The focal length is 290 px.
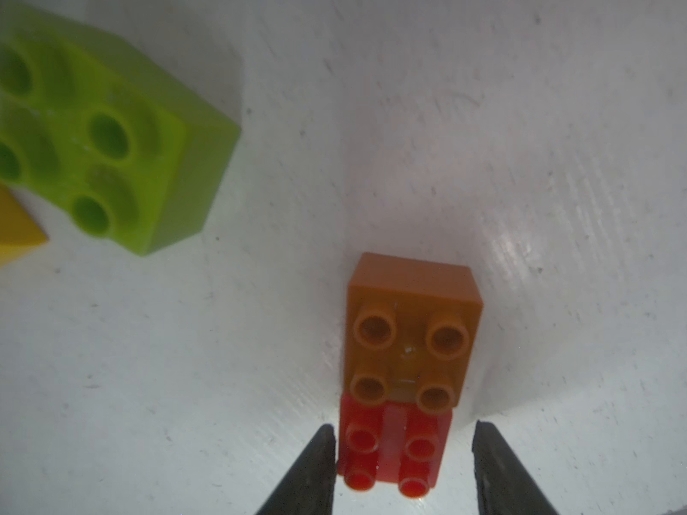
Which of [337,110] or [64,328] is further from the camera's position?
[64,328]

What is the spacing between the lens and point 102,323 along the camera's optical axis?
4.27 inches

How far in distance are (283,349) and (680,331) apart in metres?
0.122

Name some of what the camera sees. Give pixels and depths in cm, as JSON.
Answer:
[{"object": "red brick", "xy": [386, 459], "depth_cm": 8.4}, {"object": "orange-brown brick", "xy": [412, 330], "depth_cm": 6.7}]

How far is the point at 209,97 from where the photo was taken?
74 mm

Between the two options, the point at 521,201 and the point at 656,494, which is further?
the point at 656,494

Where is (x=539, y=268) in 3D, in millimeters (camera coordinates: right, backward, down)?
(54, -72, 3)

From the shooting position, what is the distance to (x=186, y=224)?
7.8 cm

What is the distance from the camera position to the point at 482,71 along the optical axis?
0.060m

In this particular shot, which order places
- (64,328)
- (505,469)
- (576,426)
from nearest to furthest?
(505,469) → (576,426) → (64,328)

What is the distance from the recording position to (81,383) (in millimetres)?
121

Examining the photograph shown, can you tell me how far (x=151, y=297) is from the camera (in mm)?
101

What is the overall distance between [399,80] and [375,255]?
40 mm

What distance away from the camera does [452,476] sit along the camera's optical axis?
108 mm

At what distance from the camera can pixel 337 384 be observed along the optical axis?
10.1 cm

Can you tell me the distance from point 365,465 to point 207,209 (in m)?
0.081

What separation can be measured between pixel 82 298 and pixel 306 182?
0.084m

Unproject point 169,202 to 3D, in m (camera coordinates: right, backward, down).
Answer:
(-0.036, -0.067, -0.011)
